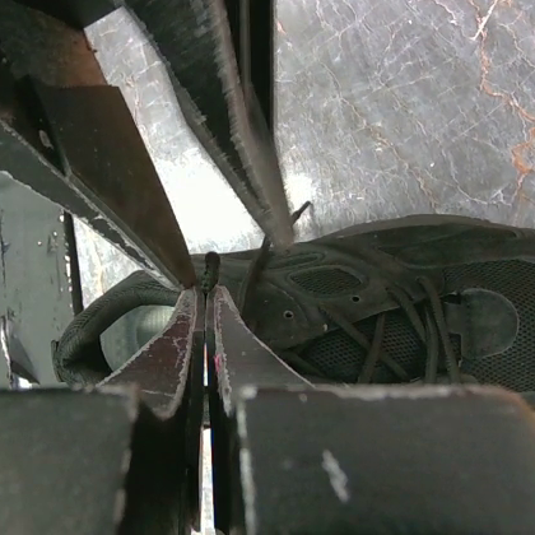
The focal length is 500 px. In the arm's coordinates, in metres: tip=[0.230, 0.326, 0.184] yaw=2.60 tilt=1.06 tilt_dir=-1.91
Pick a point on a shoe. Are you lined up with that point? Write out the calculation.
Shoe: at (436, 299)
Where the gripper would land if lowered straight down: (268, 302)
Gap right in the image ~ 0.069 m
Gap up in the image ~ 0.000 m
Image right, in the arm's axes = (cos(yaw), sin(yaw)) = (cos(2.60), sin(2.60)) = (-0.857, 0.516)
Image up, in the arm's axes = (-sin(yaw), cos(yaw)) = (-0.516, -0.857)
Move = gap right * image right + gap up * image up = 0.069 * (-0.857, 0.516) + 0.000 * (-0.516, -0.857) = (-0.059, 0.036) m
Goal = tip + move = (0.230, 0.326) + (-0.059, 0.036) = (0.171, 0.362) m
Distance to move = sqrt((-0.059)**2 + 0.036**2) = 0.069 m
Lined up (within 0.02 m)? 0.069 >= 0.02, so no
